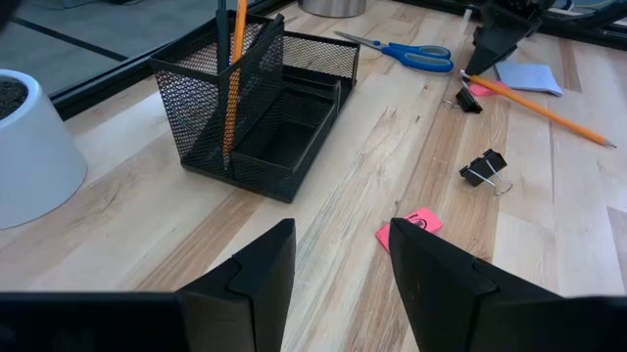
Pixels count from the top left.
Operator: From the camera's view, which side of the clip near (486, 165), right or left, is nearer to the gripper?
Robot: left
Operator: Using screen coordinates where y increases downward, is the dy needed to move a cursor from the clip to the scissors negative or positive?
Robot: negative
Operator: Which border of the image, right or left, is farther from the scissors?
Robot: left
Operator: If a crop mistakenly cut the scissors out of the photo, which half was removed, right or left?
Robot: right
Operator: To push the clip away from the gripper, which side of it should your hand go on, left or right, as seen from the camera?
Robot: left
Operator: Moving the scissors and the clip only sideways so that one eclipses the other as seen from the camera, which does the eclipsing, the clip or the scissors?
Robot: the clip
